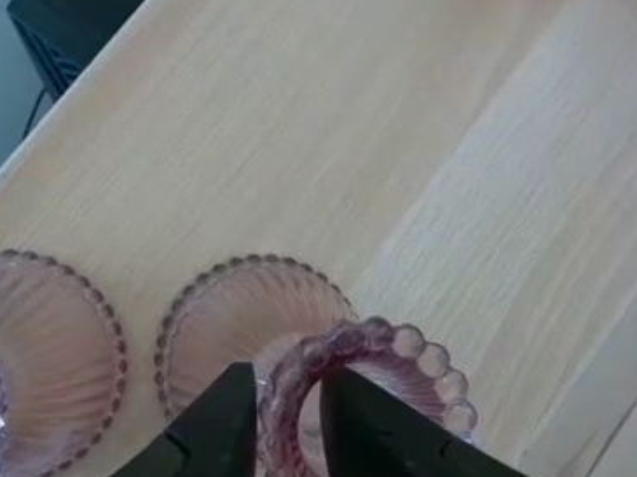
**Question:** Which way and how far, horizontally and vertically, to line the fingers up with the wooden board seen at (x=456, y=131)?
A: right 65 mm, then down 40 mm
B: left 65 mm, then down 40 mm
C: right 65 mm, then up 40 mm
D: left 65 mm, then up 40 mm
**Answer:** C: right 65 mm, then up 40 mm

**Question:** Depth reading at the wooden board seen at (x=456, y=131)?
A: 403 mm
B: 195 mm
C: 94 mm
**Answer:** B: 195 mm

